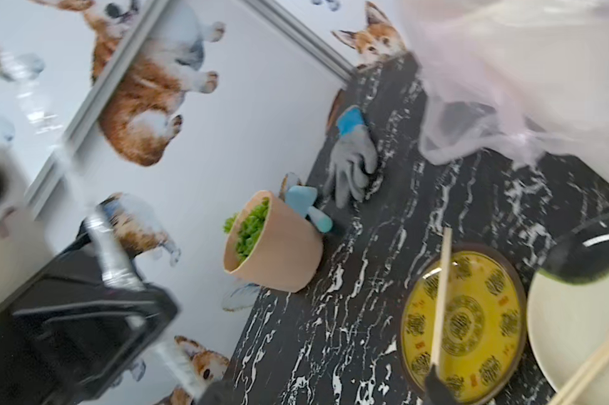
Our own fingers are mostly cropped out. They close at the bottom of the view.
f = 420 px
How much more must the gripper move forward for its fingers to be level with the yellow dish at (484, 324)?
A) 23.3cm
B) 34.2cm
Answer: A
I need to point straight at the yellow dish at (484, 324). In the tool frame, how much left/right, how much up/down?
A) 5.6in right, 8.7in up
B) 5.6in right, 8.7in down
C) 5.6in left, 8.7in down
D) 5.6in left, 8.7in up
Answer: B
